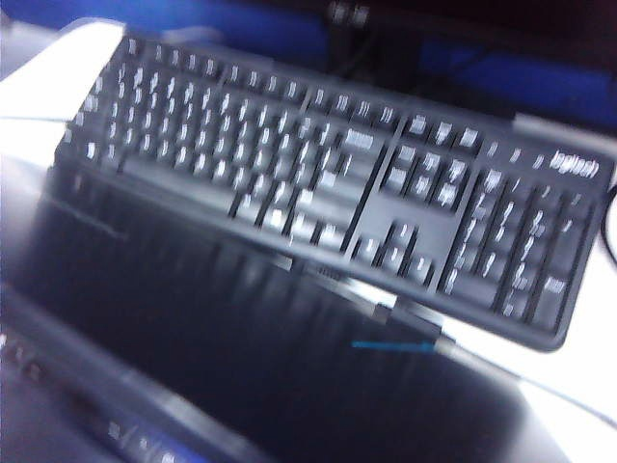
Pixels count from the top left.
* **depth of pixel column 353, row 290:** 305 mm
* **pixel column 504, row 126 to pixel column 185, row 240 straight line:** 250 mm
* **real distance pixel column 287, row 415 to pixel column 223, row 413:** 38 mm
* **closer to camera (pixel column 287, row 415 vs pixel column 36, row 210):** pixel column 287, row 415
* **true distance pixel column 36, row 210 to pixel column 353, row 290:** 266 mm
